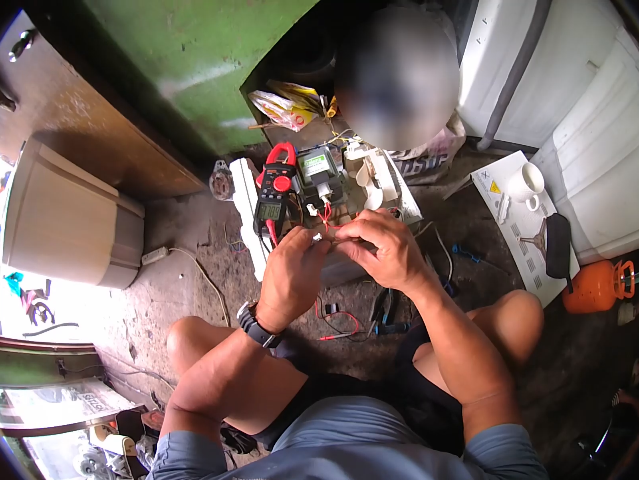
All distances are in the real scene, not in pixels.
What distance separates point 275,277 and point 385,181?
0.860ft

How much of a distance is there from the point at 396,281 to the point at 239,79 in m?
0.622

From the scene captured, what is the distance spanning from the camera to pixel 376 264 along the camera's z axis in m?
0.316

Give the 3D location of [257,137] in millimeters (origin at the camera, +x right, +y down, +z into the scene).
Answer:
(-221, -361, 795)

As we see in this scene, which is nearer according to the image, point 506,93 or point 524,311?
point 524,311

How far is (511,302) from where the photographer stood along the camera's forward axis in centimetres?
32.1

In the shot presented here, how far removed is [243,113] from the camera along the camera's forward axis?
26.59 inches

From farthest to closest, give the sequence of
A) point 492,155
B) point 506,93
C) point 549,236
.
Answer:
point 492,155
point 549,236
point 506,93

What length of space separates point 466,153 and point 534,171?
1.253 ft

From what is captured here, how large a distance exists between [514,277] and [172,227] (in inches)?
56.58

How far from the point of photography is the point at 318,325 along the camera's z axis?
783 millimetres

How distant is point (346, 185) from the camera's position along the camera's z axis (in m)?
0.520

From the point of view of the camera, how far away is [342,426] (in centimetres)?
30.6

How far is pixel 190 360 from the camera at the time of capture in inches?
13.69

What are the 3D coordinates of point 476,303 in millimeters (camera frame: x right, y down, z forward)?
(545, 224, 709)

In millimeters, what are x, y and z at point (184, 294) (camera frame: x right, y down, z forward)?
(-565, 231, 903)

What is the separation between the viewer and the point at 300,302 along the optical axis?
0.296 m

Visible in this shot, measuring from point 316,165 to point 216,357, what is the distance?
34.9 centimetres

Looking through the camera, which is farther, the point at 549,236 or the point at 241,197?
the point at 549,236

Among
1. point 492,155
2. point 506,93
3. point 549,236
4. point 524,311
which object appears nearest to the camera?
point 524,311

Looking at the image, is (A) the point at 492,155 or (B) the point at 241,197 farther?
(A) the point at 492,155

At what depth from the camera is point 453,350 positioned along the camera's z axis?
0.283 meters

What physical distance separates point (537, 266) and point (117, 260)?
154.9cm
